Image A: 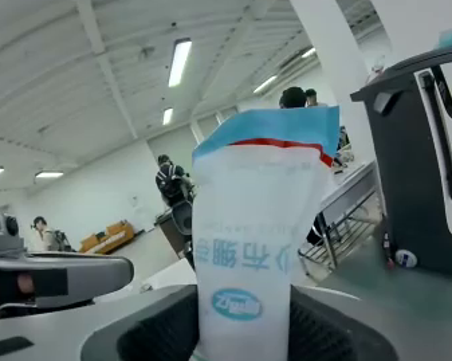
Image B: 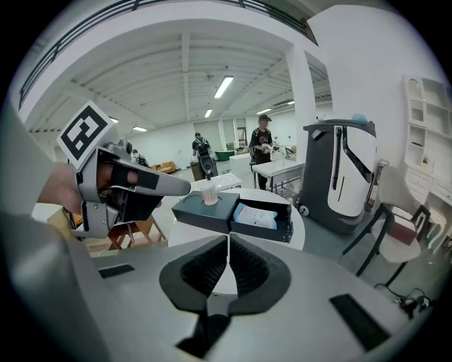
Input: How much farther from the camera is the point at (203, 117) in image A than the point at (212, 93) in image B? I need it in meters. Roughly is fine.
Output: 2.7 m
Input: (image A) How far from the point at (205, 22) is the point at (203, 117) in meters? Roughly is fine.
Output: 3.3 m
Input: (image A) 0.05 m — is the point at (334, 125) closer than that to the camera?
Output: no
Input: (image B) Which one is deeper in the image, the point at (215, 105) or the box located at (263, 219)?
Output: the point at (215, 105)
